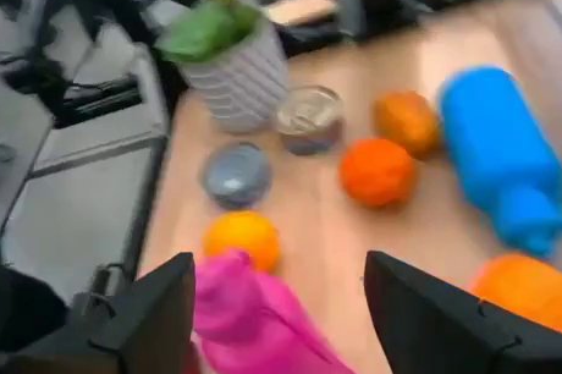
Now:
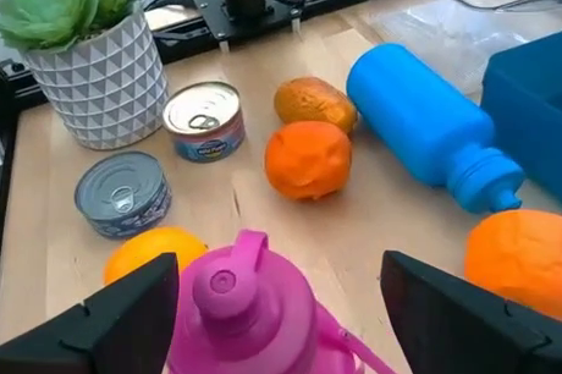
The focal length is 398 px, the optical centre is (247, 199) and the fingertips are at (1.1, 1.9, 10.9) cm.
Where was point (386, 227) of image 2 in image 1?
[431, 237]
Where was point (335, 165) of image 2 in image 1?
[391, 184]
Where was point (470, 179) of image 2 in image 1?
[511, 218]
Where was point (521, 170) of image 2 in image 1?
out of view
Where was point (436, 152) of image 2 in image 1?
[491, 186]
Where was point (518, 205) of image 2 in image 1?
[543, 252]
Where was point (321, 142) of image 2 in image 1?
[381, 165]
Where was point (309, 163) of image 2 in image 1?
[369, 180]
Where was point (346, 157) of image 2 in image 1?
[406, 177]
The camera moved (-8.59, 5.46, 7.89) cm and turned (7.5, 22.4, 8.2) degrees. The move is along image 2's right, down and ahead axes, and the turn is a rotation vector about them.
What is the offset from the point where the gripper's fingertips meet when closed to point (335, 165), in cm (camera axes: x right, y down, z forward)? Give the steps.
Same point in image 1: (391, 184)
Lens distortion: small
Without the rotation = (391, 184) rotated by (-7.5, -22.4, -8.2) degrees = (230, 228)
Parallax in x = 230 − 335 = -105 px
Pixels from centre = 230 − 247 = -17 px
Depth = (focal length × move right − pixels from centre × move ahead) ÷ parallax = (398 × (-8.59) − (-17) × 7.89) ÷ (-105) = (-3418.82 − (-134.13)) ÷ (-105) = -3284.69 ÷ (-105) = 31.3 cm
Right of the camera = (x − centre x) × depth ÷ focal length = (335 − 247) × 31.3 ÷ 398 = 6.9 cm
Down from the camera = (y − centre y) × depth ÷ focal length = (165 − 199) × 31.3 ÷ 398 = -2.7 cm
Offset = (right, down, depth) − fingertips = (6.9, -2.7, 31.3) − (1.1, 1.9, 10.9) = (5.8, -4.6, 20.4) cm
Between the fingers? no
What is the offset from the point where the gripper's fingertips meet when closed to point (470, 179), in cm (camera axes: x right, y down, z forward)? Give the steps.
Same point in image 1: (511, 218)
Lens distortion: small
Without the rotation = (511, 218) rotated by (-7.5, -22.4, -8.2) degrees = (330, 242)
Parallax in x = 330 − 470 = -140 px
Pixels from centre = 330 − 247 = 83 px
Depth = (focal length × move right − pixels from centre × move ahead) ÷ parallax = (398 × (-8.59) − 83 × 7.89) ÷ (-140) = (-3418.82 − 654.87) ÷ (-140) = -4073.69 ÷ (-140) = 29.1 cm
Right of the camera ≈ 16.5 cm
Down from the camera ≈ -1.5 cm
Offset = (right, down, depth) − fingertips = (16.5, -1.5, 29.1) − (1.1, 1.9, 10.9) = (15.4, -3.4, 18.2) cm
Between the fingers? no
